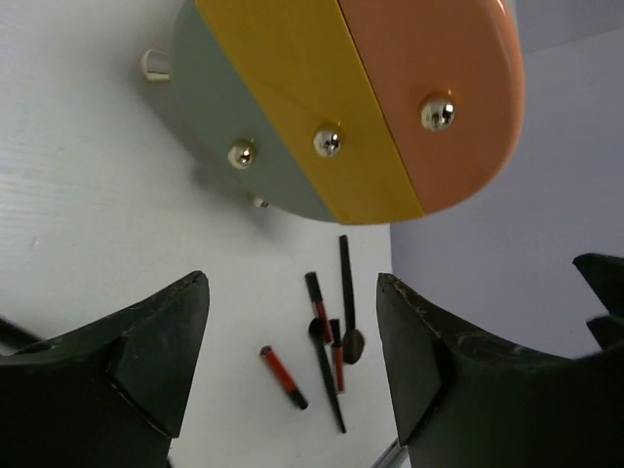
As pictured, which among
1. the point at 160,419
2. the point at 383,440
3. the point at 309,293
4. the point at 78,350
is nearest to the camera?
the point at 78,350

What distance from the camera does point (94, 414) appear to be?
0.230ft

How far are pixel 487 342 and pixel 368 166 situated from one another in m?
0.221

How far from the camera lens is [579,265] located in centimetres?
26.6

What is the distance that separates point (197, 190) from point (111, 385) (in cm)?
28.0

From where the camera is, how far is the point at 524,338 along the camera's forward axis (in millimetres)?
672

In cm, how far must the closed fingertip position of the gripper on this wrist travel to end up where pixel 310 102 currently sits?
14.9

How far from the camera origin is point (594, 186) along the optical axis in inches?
24.58

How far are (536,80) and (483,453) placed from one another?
784 mm

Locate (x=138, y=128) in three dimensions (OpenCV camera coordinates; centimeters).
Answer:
(-12.8, -8.5, 29.4)

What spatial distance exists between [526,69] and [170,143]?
666mm

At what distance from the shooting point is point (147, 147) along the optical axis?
30.0 centimetres

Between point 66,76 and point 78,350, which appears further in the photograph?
point 66,76

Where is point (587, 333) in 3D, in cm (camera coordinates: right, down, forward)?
(46.7, 15.9, 62.4)

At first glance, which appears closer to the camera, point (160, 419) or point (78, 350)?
point (78, 350)

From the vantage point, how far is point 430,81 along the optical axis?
0.221m

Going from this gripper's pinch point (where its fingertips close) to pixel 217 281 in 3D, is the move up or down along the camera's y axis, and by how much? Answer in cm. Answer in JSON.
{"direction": "down", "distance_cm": 2.4}

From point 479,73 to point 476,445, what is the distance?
20.6 centimetres

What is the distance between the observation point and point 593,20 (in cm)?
59.5

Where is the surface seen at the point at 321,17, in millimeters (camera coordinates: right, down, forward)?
(9, -120, 207)

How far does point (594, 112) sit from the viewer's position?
0.627 m

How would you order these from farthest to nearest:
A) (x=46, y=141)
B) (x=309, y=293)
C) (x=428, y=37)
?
1. (x=309, y=293)
2. (x=46, y=141)
3. (x=428, y=37)

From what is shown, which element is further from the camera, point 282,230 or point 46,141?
point 282,230

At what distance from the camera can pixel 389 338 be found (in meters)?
0.123

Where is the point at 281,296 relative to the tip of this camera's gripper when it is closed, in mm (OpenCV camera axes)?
(-21, 50, 287)

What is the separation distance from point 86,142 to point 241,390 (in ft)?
0.845

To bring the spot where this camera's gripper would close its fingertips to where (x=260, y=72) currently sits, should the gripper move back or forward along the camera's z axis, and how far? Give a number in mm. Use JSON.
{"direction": "forward", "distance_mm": 97}
